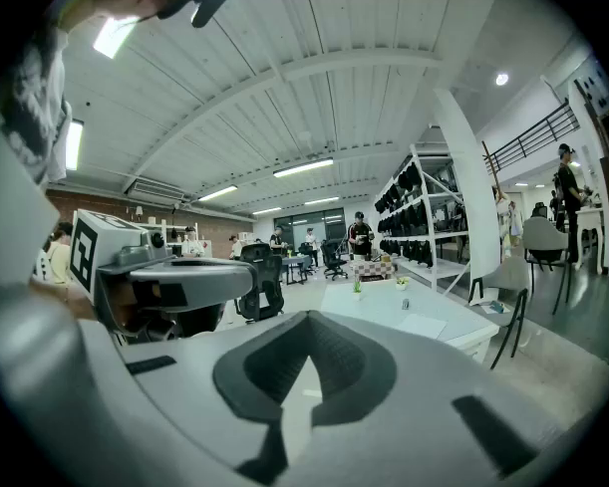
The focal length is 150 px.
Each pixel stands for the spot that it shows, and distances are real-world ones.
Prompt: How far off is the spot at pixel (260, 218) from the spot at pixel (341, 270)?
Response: It comes to 3.51 meters.

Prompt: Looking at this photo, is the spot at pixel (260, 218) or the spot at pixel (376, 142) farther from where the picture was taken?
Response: The spot at pixel (260, 218) is deeper.

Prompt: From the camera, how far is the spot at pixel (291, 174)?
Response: It's about 3.77 meters away.

